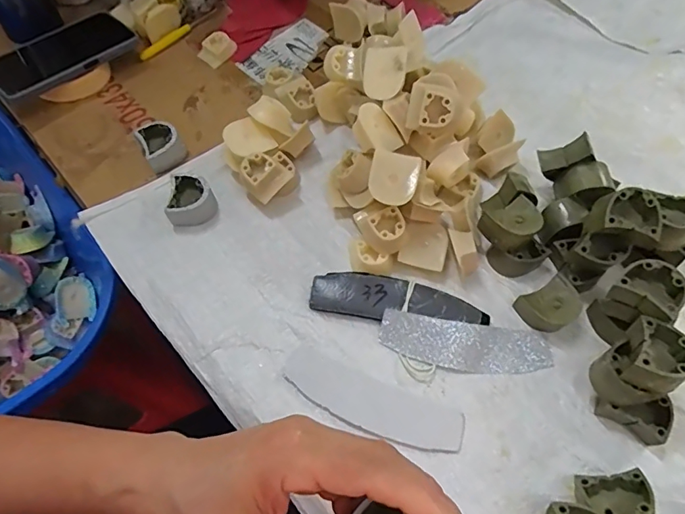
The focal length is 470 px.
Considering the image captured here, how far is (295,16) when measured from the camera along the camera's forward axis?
615 mm

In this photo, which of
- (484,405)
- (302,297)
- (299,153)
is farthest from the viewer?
(299,153)

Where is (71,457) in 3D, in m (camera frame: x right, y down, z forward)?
(-0.144, 0.107, 0.250)

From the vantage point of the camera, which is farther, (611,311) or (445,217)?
(445,217)

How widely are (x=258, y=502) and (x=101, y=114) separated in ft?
1.58

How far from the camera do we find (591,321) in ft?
1.36

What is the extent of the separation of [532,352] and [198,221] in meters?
0.34

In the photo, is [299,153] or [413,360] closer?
[413,360]

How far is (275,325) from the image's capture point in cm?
41.4

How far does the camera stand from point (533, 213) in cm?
41.7

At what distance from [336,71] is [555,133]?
0.24m

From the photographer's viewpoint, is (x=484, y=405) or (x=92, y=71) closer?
(x=484, y=405)

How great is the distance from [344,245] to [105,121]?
0.31 m

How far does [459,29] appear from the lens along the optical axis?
61.2 cm

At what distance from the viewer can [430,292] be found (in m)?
0.42

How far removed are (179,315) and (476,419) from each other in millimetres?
269

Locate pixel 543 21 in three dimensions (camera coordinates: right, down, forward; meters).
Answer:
(0.256, -0.300, 0.597)

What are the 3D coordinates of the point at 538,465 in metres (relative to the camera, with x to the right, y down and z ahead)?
(0.150, 0.160, 0.360)

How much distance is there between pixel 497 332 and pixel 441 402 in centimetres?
7.9

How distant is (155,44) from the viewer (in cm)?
59.6

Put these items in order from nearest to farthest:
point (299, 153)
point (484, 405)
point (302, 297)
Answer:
point (484, 405), point (302, 297), point (299, 153)

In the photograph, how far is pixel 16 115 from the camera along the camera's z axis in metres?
0.52

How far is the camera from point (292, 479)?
21.5 centimetres
